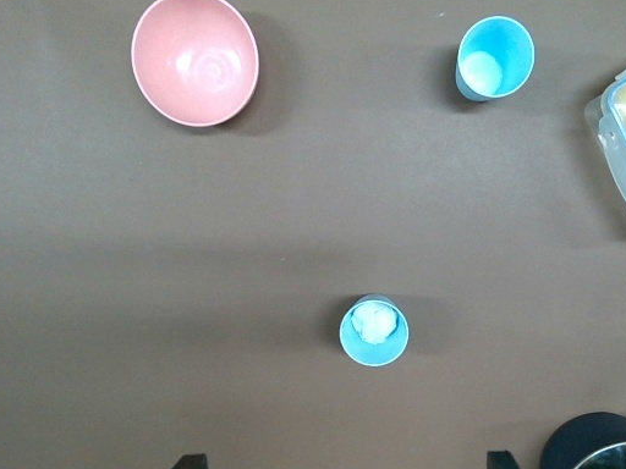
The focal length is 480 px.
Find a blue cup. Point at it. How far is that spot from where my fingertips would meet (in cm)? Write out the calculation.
Where the fingertips would meet: at (349, 458), depth ~ 16.4 cm
Blue cup: at (495, 58), depth ~ 54.1 cm
Ahead = object depth - fingertip depth = 54.1 - 16.4 = 37.7 cm
Right of the fingertips ~ 14.3 cm
Down from the fingertips ~ -32.3 cm
Straight-line distance = sqrt(ahead**2 + right**2 + down**2) = sqrt(37.7**2 + 14.3**2 + (-32.3)**2) = 51.7 cm
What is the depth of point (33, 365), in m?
0.62
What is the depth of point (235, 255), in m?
0.59
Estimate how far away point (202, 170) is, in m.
0.57
